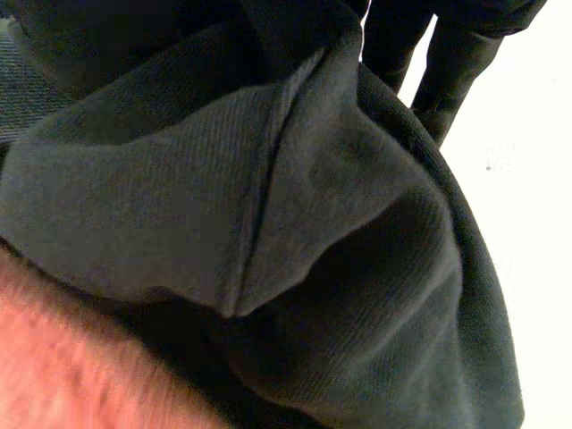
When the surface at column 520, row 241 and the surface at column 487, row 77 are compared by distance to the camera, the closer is the surface at column 520, row 241.
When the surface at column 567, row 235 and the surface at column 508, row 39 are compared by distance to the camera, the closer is the surface at column 567, row 235.
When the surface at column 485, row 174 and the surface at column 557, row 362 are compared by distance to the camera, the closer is the surface at column 557, row 362.
